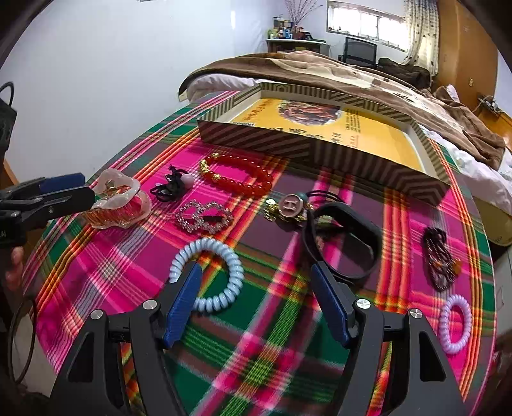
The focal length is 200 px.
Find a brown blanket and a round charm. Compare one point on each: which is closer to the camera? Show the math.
Brown blanket: pixel (308, 68), depth ~ 76.0 cm
Round charm: pixel (292, 204), depth ~ 15.4 cm
Depths: 15.4 < 76.0
Closer: round charm
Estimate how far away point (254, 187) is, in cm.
17.9
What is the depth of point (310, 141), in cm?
18.4
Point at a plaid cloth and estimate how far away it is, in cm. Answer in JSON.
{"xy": [265, 356], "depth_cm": 9.6}
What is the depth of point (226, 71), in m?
0.66
